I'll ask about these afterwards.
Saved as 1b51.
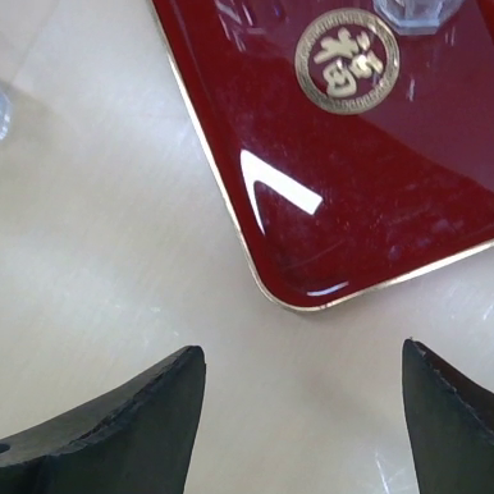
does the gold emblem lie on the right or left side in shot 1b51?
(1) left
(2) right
(2)
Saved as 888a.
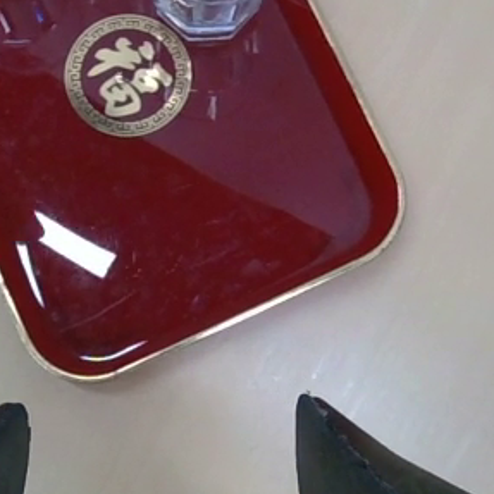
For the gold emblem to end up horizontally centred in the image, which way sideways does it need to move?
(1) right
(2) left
(1)
